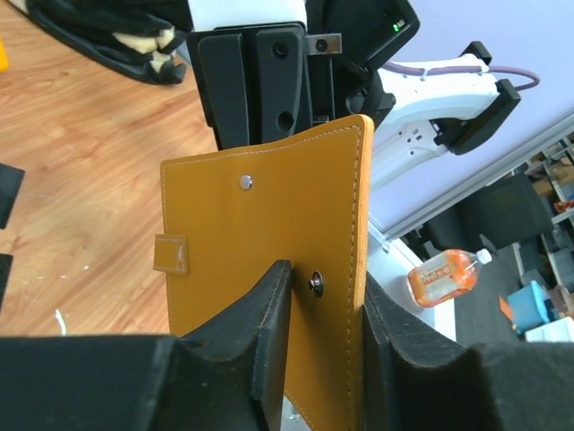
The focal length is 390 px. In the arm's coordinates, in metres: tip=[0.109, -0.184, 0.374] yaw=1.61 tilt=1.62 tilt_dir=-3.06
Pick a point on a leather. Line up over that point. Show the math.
Leather: at (295, 219)
Going straight down, the gripper lands: below the picture
Error right in the picture ≈ -0.021 m
Error up in the picture ≈ 0.006 m
Picture right, in the arm's axes = (cos(yaw), sin(yaw)) = (cos(1.61), sin(1.61)) = (-0.039, 0.999)
Picture up, in the arm's axes = (-sin(yaw), cos(yaw)) = (-0.999, -0.039)
Move = error right × picture right + error up × picture up = -0.021 × (-0.039, 0.999) + 0.006 × (-0.999, -0.039) = (-0.005, -0.021) m
Goal = tip + move = (0.109, -0.184) + (-0.005, -0.021) = (0.104, -0.205) m
Distance to move = √((-0.005)² + (-0.021)²) = 0.022 m
Lined up before the move (within 0.02 m)? 0.022 ≥ 0.02, so no
